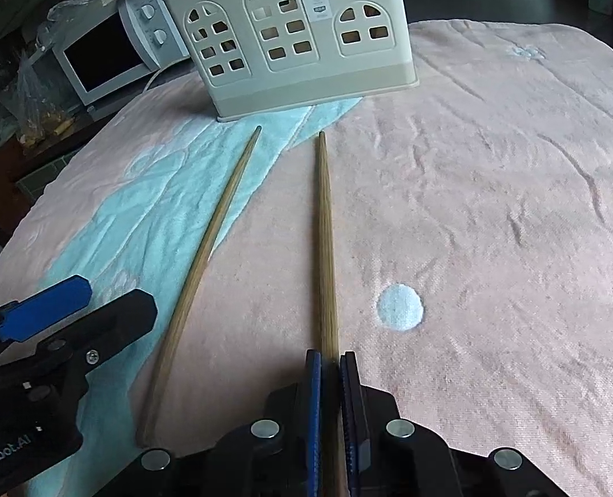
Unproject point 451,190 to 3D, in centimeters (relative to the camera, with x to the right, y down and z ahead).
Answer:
(7.6, -3.1, 17.3)

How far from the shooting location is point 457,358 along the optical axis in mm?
116

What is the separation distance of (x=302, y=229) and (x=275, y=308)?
0.048 m

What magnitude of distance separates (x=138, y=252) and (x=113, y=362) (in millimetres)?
82

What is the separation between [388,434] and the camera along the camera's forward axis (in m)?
0.070

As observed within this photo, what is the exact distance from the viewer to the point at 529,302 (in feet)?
0.392

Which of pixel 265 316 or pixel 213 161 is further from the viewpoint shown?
pixel 213 161

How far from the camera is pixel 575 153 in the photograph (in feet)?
0.535

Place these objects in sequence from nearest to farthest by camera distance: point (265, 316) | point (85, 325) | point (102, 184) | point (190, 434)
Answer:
point (85, 325) < point (190, 434) < point (265, 316) < point (102, 184)

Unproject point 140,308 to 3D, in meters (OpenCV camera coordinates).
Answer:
(-0.067, 0.023, 0.128)

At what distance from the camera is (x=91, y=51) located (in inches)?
28.51

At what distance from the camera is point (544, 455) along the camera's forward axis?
0.081 m

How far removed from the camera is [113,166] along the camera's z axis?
1.163 feet

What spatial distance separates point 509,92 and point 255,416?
0.927 ft

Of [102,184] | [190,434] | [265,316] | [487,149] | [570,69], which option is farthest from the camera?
[102,184]

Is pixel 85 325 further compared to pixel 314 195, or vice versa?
pixel 314 195

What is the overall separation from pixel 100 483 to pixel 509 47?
50.2 cm

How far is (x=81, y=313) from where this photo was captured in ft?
0.661

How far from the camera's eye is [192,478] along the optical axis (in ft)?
0.203

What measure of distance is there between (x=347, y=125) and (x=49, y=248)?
0.302 metres

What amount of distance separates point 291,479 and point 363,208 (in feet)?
0.468

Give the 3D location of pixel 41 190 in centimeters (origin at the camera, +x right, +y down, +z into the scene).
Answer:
(-89.4, -21.4, 92.9)

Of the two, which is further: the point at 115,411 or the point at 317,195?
the point at 317,195
